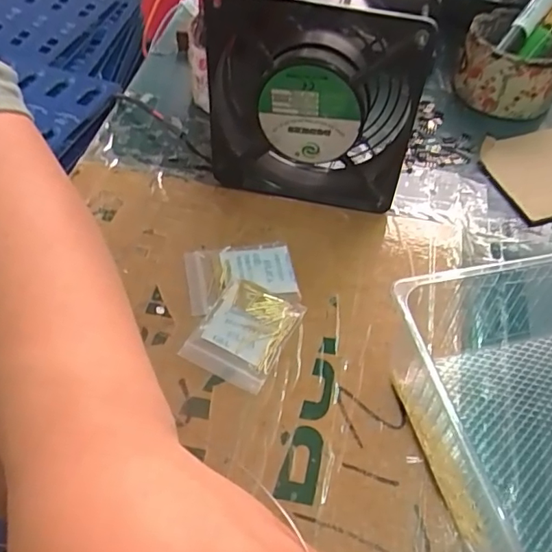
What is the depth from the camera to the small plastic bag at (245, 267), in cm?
30.8
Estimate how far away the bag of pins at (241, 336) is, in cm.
28.4
